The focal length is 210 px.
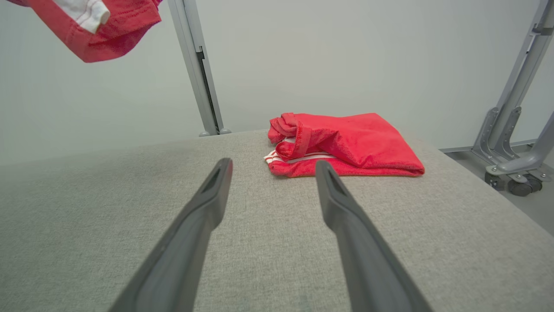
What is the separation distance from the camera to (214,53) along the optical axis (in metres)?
0.591

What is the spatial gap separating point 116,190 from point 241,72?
1.511ft

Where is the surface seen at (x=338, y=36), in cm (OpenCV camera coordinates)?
(17.4, -32.8, 59.0)

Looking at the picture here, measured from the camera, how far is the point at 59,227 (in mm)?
232

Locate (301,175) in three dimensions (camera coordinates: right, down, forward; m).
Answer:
(0.033, 0.028, 0.273)

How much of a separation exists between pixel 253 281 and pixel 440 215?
197 millimetres

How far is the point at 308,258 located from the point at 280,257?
0.025 meters

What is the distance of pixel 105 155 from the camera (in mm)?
381

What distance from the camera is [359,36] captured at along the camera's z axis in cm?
59.4

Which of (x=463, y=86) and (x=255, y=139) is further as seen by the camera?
(x=463, y=86)

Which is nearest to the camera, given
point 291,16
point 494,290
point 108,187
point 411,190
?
point 494,290

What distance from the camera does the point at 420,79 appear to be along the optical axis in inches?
26.34

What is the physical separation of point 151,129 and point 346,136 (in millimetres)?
642

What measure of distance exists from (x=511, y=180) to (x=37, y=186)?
1.153 meters

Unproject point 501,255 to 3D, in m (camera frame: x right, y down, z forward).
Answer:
(0.198, 0.090, 0.175)

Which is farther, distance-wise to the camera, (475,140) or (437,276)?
(475,140)

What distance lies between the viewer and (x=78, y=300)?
166mm

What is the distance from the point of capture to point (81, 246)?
0.686ft

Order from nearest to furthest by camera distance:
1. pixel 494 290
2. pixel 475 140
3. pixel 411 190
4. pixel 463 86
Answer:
pixel 494 290 → pixel 411 190 → pixel 463 86 → pixel 475 140

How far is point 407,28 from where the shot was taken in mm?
590

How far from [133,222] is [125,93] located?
546 mm

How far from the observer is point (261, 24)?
1.847 feet
